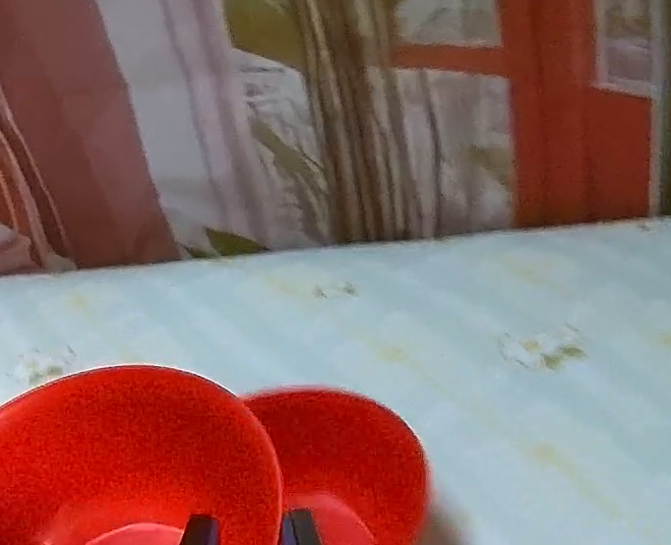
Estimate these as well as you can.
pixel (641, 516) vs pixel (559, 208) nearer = pixel (641, 516)
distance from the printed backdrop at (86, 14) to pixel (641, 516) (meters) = 0.485
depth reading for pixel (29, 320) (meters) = 0.506
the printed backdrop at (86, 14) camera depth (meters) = 0.508
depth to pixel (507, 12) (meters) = 0.459
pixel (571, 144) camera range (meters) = 0.501
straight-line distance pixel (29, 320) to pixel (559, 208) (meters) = 0.394
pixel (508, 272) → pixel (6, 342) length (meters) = 0.344
